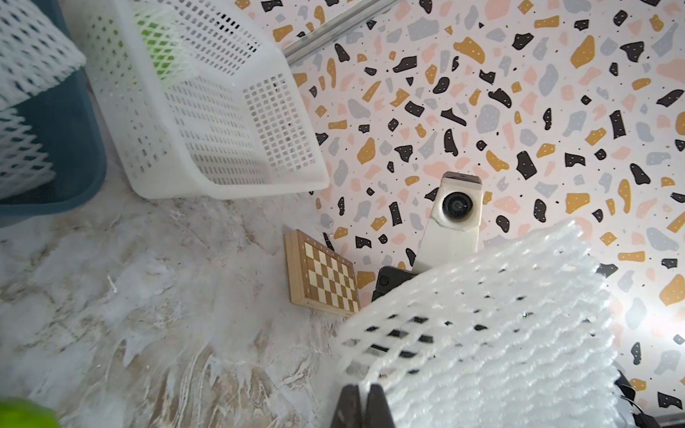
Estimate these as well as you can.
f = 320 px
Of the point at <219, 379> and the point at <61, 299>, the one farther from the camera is the point at <219, 379>.
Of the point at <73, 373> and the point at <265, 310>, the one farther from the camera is the point at <265, 310>.
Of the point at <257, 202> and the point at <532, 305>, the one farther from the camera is the point at <257, 202>.
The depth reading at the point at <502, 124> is 68.1 centimetres.
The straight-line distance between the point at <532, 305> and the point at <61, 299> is 31.8 centimetres.
